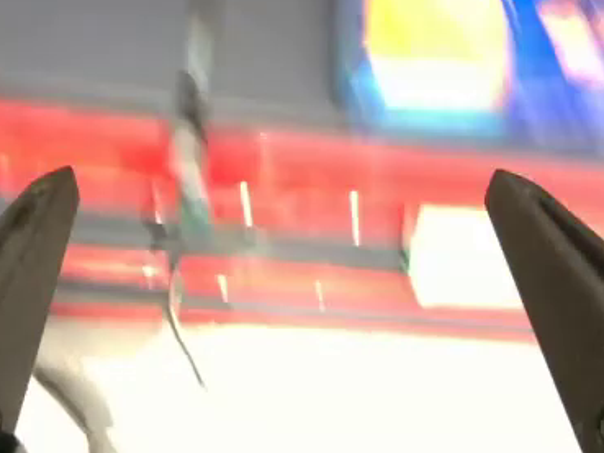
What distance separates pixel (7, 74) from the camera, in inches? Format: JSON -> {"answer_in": 8.9}
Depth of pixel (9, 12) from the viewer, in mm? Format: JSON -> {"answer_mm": 231}
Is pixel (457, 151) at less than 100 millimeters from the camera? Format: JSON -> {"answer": false}
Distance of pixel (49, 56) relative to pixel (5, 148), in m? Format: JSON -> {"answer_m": 0.047}
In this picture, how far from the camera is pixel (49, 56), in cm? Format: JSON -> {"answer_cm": 23.2}
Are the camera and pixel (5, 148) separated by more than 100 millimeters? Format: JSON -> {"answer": true}
